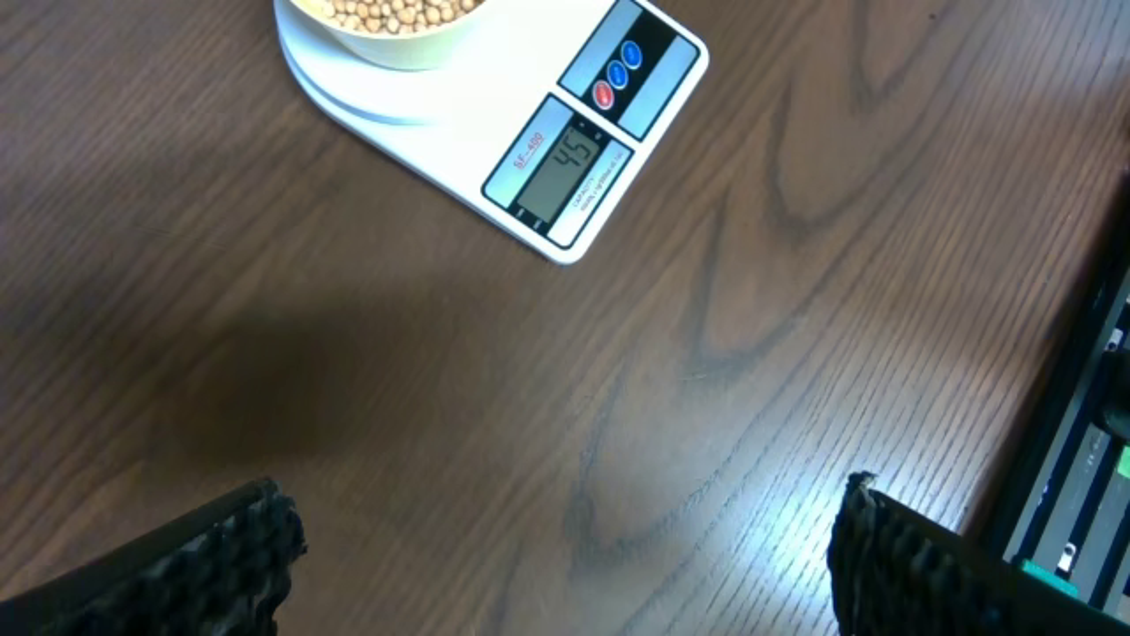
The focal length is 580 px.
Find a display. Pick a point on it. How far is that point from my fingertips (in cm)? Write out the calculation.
Where the fingertips would meet: at (563, 522), depth ≈ 9.5 cm
Display: at (571, 158), depth ≈ 30.3 cm
Forward = object depth - fingertip depth = 30.3 - 9.5 = 20.8 cm
Right of the fingertips ≈ 0.2 cm
Down from the fingertips ≈ -11.9 cm
Total distance = √(forward² + right² + down²) = √(20.8² + 0.2² + (-11.9)²) = 24.0 cm
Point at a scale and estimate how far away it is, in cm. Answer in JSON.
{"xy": [527, 126], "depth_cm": 30.1}
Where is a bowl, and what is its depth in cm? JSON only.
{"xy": [414, 52], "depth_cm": 25.3}
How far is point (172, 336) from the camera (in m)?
0.296
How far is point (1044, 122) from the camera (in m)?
0.341
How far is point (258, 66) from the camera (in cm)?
32.3
